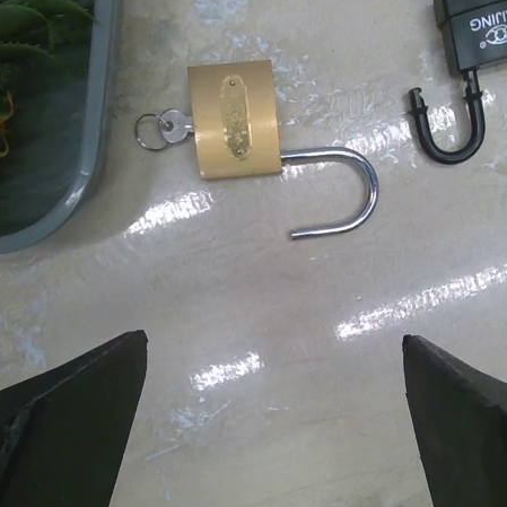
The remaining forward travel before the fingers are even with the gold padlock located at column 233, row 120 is 15.9 cm.
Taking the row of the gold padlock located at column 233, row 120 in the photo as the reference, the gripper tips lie below it.
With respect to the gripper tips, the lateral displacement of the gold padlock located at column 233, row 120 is 2.9 cm to the left.
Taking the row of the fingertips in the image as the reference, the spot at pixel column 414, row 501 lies below it.
